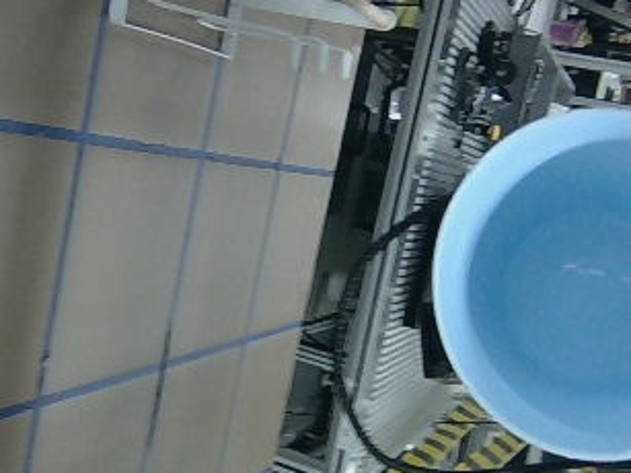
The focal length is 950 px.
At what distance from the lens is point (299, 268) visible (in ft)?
4.658

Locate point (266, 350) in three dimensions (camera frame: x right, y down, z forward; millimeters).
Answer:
(-71, 165, 1370)

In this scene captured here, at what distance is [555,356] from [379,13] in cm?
62.4

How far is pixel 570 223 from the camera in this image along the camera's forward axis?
1.175 feet

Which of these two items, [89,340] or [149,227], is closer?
[89,340]

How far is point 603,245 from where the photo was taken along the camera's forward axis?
35.6cm

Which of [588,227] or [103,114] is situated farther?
[103,114]

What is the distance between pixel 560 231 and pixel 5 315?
1.722 feet

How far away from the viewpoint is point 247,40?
1.061 m

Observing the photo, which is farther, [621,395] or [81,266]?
[81,266]

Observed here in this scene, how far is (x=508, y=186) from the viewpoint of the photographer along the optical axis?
0.348 meters

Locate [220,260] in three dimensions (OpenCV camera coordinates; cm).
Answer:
(-11.4, 2.8, 114.0)

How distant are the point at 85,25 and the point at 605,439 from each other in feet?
1.883

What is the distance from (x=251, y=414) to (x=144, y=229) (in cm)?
51.6

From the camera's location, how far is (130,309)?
954 mm

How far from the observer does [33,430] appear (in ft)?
2.732

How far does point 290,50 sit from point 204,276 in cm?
30.6

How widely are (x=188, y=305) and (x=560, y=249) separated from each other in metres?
0.764

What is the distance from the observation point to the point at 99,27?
788 millimetres

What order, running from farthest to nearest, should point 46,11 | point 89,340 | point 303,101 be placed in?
point 303,101
point 89,340
point 46,11

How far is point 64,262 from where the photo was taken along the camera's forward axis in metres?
0.818

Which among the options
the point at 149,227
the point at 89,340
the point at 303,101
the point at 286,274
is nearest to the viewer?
the point at 89,340

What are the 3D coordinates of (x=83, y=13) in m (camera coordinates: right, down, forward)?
(-0.187, -0.180, 0.762)
